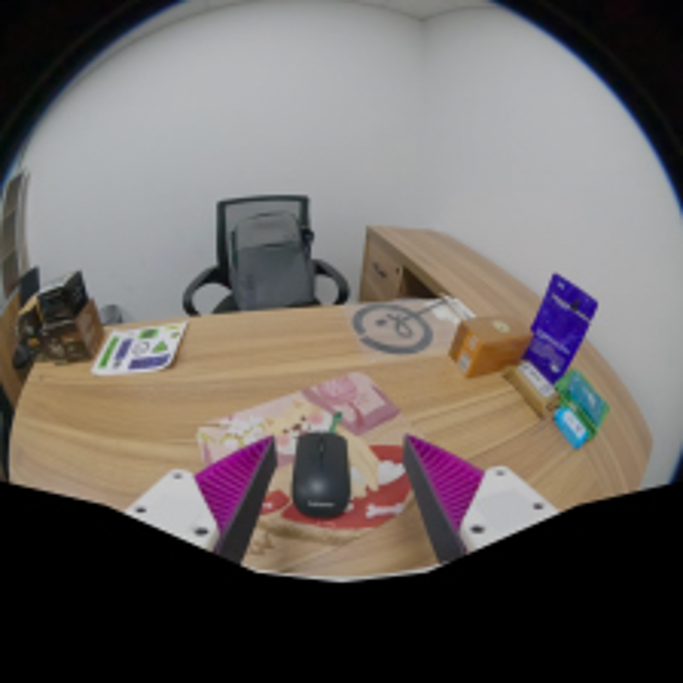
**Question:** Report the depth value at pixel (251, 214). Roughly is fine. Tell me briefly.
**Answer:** Somewhere near 40 inches.

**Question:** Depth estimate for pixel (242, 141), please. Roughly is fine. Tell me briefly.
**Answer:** Somewhere near 42 inches.

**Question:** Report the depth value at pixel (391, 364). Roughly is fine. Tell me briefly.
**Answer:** Around 17 inches.

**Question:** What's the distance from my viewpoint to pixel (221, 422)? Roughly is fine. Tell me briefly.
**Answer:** Estimated at 12 inches.

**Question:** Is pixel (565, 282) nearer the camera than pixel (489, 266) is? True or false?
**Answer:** true

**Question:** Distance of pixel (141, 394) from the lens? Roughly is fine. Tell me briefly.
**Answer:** Roughly 12 inches.

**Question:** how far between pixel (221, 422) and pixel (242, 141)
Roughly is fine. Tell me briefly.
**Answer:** roughly 58 inches

